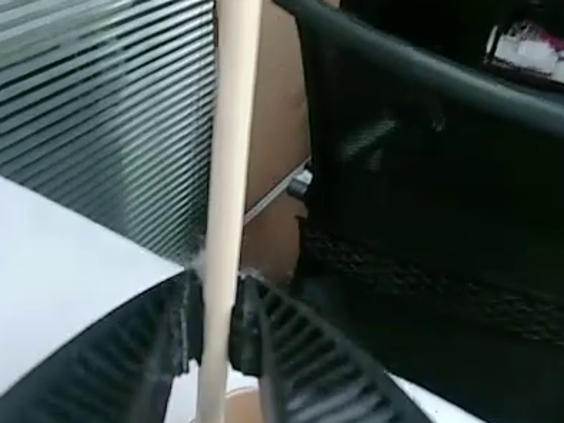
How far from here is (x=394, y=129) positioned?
71.1cm

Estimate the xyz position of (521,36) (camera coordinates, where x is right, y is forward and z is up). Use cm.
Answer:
(46.2, 126.3, 33.9)

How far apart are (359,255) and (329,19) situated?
34.9 cm

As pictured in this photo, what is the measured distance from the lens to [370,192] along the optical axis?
0.787 metres

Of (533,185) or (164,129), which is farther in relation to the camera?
(164,129)

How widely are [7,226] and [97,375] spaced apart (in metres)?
0.538

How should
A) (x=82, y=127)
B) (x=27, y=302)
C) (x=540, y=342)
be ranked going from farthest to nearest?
1. (x=82, y=127)
2. (x=540, y=342)
3. (x=27, y=302)

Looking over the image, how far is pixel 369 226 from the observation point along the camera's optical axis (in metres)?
0.814

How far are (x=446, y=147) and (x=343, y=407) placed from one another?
62.3cm

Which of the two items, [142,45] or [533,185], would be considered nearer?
[533,185]

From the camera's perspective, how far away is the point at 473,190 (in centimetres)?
70.1

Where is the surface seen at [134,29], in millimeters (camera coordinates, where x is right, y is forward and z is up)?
(-252, 1083, 313)

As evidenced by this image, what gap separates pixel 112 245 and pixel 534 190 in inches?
16.36

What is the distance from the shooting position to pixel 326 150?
2.587ft

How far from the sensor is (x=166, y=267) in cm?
56.7

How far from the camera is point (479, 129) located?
648 millimetres

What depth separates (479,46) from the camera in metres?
1.315

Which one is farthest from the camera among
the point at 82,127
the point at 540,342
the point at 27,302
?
the point at 82,127

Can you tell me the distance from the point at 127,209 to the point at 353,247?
0.580 metres

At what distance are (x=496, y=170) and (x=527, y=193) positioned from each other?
0.125 feet

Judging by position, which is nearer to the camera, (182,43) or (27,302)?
(27,302)

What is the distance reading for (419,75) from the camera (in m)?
0.541

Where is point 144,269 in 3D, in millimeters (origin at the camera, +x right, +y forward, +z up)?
(-121, 563, -51)
